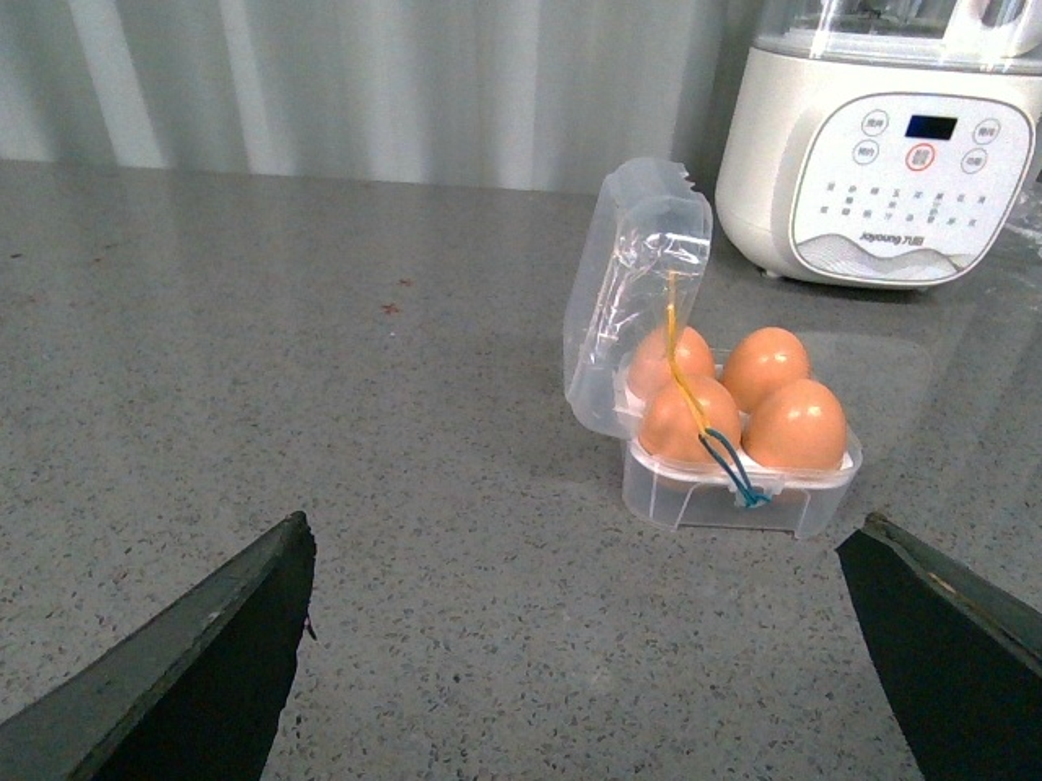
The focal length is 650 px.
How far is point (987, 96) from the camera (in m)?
0.419
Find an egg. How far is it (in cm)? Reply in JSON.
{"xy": [798, 427], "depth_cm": 25.5}
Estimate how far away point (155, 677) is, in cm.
6.5
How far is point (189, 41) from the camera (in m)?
0.682
